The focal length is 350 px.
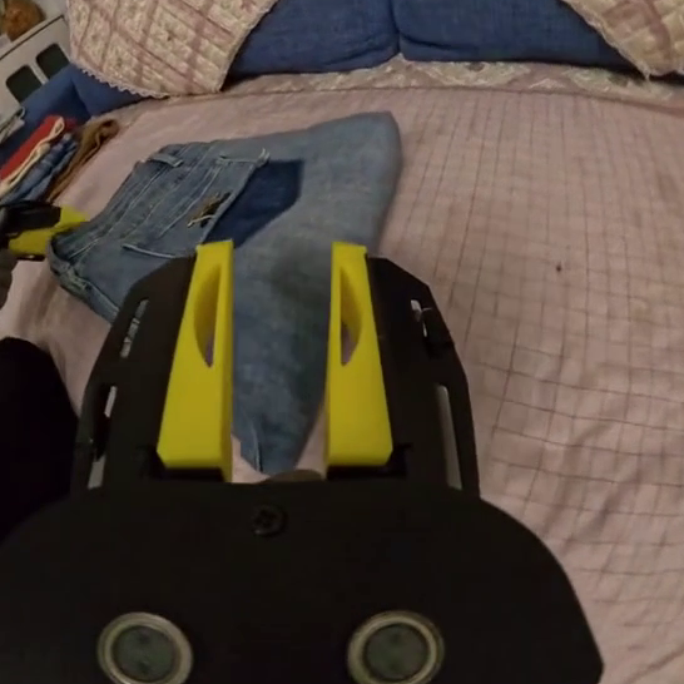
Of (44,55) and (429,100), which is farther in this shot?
(44,55)

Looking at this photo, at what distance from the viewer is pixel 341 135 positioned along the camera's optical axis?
0.320 meters

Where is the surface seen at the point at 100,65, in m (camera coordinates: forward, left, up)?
(0.606, 0.664, 0.727)

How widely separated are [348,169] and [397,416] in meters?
0.292

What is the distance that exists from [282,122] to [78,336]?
43.1 cm

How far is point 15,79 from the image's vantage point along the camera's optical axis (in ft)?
2.486

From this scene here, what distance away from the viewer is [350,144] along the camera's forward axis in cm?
31.5

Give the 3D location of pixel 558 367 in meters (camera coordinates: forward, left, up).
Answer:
(0.226, -0.150, -0.025)

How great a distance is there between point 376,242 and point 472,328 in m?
0.113

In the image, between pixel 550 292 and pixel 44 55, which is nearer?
pixel 550 292

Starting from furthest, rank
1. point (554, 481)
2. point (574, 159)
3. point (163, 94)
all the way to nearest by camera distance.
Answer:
point (163, 94), point (574, 159), point (554, 481)

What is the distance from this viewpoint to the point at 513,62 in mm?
393

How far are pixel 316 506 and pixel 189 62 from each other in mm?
835

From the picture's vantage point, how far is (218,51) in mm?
496

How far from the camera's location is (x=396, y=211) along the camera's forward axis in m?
0.323

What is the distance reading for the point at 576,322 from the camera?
0.775ft

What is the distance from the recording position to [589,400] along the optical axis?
0.211 m

